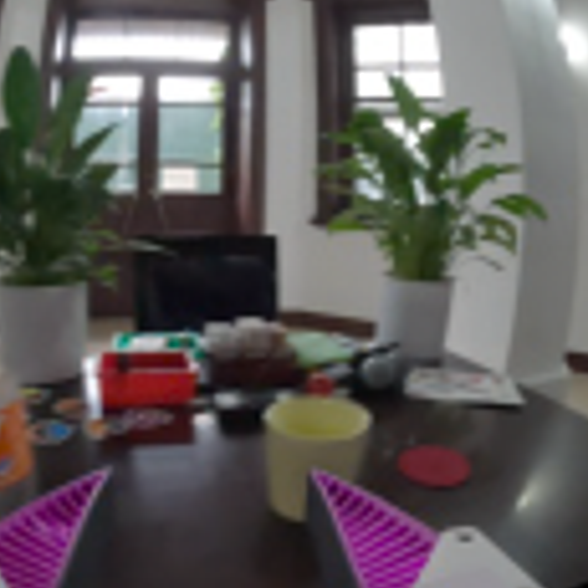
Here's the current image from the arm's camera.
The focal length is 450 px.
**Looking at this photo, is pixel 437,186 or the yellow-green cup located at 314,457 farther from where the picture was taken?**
Pixel 437,186.

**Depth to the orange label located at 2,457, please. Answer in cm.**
Approximately 18.0 cm.

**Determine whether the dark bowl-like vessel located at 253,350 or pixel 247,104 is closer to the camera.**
The dark bowl-like vessel located at 253,350.

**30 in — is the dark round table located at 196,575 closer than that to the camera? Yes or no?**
Yes.

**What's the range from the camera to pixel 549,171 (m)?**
Approximately 1.336 m.

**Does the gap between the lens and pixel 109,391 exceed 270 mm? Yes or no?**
Yes.

